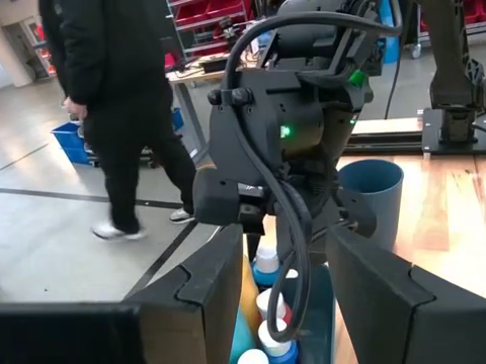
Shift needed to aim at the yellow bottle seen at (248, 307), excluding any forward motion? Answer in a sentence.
That's 2 centimetres left and 17 centimetres down.
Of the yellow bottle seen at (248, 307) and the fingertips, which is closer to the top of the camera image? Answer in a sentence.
The fingertips are closer to the top edge than the yellow bottle seen at (248, 307).
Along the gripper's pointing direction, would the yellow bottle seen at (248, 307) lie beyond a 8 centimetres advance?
yes
